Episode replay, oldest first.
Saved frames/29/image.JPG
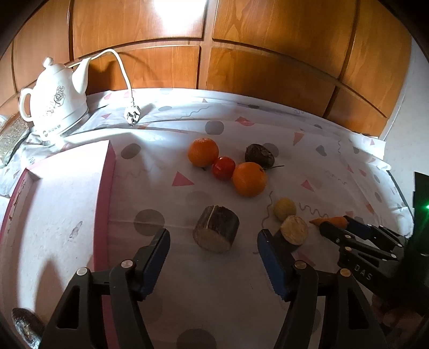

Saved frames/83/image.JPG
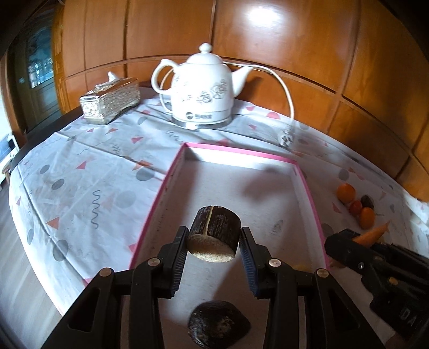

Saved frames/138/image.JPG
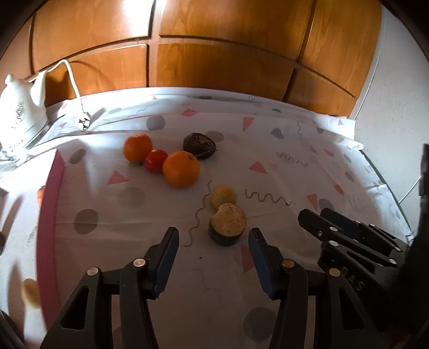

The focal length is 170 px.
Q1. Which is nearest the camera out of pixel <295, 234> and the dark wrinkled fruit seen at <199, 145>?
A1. pixel <295, 234>

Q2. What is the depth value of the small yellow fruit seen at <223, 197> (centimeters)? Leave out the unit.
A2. 16

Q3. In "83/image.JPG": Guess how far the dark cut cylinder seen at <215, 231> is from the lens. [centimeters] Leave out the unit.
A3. 10

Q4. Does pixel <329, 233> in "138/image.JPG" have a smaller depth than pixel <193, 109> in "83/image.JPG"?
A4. Yes.

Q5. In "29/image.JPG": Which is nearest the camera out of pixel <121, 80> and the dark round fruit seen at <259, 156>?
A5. dark round fruit seen at <259, 156>

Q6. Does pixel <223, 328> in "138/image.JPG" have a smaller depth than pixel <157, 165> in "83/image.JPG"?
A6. Yes.

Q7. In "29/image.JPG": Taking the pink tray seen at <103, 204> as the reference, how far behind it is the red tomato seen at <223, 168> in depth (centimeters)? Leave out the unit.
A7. 5

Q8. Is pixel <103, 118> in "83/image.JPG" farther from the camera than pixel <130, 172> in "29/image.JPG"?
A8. Yes.

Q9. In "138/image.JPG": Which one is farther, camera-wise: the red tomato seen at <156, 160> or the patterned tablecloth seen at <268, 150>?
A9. patterned tablecloth

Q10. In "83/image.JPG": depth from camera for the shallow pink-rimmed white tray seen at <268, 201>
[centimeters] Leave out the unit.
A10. 22

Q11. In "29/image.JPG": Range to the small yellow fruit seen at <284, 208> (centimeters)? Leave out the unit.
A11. 17

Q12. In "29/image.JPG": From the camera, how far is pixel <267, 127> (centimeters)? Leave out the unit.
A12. 27

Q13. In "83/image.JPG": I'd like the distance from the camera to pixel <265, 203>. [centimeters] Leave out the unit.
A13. 21

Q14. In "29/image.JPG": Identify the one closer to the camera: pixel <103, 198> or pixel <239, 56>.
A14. pixel <103, 198>

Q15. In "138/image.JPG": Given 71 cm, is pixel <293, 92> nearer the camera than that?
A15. Yes.

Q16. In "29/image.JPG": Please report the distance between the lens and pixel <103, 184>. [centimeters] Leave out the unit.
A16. 14

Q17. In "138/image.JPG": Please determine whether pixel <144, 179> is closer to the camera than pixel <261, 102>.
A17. Yes.

